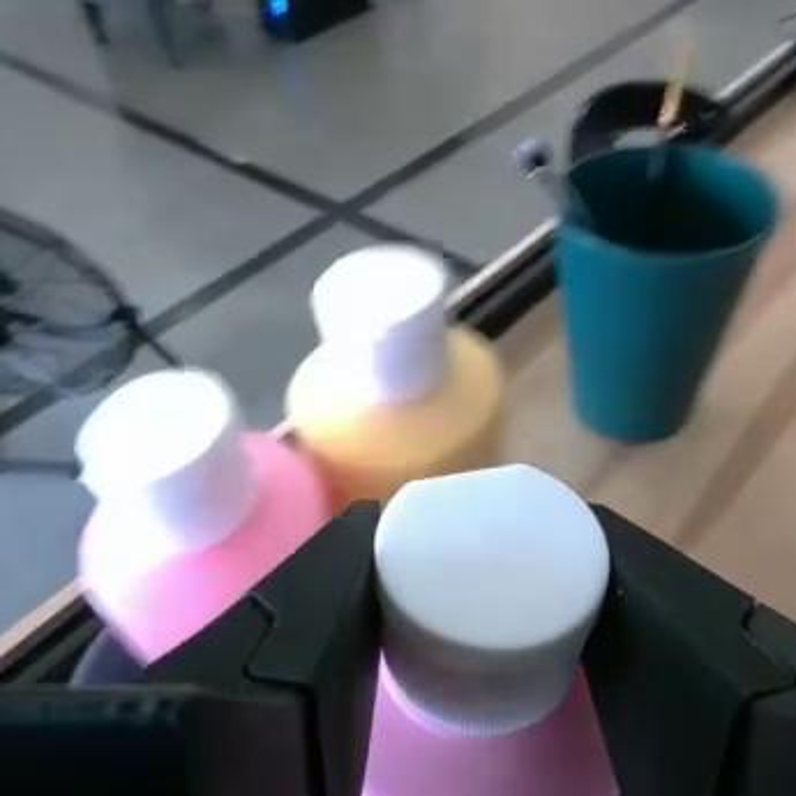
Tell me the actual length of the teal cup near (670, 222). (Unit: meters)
It's about 0.120 meters long.

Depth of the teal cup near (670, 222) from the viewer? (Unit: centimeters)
Roughly 30.8 centimeters.

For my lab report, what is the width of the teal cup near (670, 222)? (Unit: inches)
roughly 2.7 inches

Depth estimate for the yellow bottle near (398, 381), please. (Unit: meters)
The depth is 0.149 meters.

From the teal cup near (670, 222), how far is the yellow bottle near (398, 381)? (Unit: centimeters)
~20.7 centimeters

